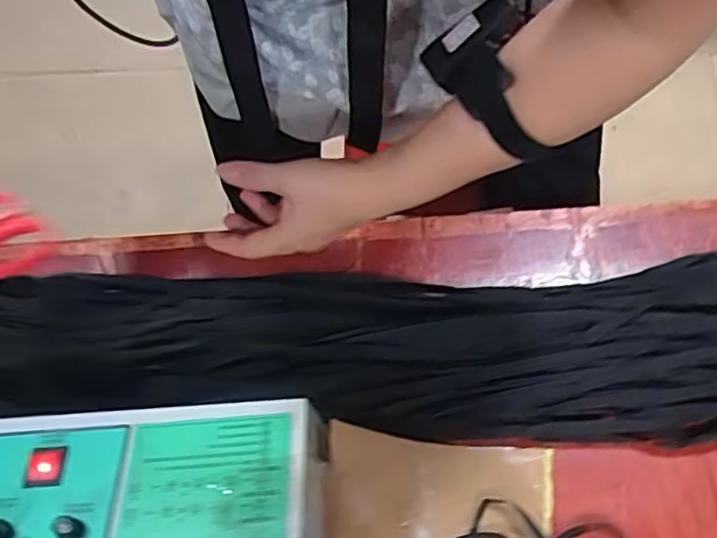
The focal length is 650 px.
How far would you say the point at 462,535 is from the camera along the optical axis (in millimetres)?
548

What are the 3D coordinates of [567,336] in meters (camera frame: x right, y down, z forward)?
(0.194, 0.063, 0.583)

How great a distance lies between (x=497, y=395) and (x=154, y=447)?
0.292m

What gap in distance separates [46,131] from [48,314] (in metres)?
0.782

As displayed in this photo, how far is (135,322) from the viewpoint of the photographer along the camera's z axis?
2.175 feet

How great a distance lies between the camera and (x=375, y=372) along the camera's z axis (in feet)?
1.904

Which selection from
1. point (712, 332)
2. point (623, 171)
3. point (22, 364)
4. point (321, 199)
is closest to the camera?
point (321, 199)

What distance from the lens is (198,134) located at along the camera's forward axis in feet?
5.051

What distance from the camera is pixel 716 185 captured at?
4.045ft

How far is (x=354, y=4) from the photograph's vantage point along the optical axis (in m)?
0.532

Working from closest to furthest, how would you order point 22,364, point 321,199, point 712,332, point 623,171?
point 321,199, point 712,332, point 22,364, point 623,171

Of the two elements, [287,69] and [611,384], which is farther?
[287,69]

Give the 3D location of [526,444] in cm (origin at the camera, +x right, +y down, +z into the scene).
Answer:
(15.7, 16.4, 57.9)

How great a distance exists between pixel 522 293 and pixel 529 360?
70mm

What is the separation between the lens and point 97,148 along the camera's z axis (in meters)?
1.408

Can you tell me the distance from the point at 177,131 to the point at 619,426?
1210 millimetres

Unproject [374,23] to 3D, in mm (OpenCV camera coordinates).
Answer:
(16, -182, 536)

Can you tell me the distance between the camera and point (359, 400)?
0.568 m

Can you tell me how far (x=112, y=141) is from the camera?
1432 mm

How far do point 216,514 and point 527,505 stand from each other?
0.283 metres

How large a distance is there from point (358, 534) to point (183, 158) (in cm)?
115.4

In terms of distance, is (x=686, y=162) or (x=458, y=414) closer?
(x=458, y=414)

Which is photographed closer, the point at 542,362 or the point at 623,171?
the point at 542,362
